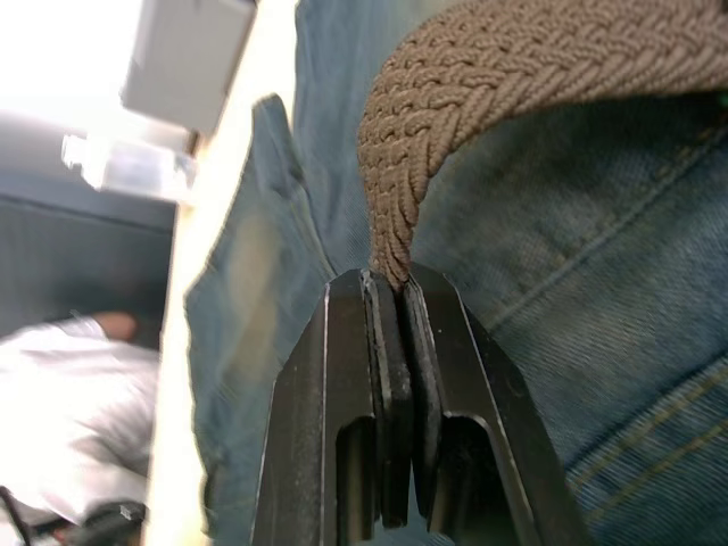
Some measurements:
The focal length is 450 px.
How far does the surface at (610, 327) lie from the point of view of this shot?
9.7 cm.
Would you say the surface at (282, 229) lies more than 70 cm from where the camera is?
No.
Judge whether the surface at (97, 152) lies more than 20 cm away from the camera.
Yes.
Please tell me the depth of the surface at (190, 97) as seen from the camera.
56.2 cm.
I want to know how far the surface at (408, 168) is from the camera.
7.2 cm.
